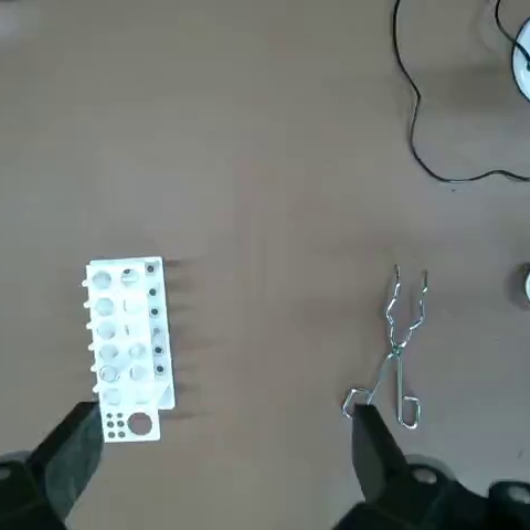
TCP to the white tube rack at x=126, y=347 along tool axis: 35.0 centimetres.
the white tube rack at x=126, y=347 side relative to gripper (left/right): Left.
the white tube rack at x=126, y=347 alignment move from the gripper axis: Left 15.0 centimetres, down 8.7 centimetres.
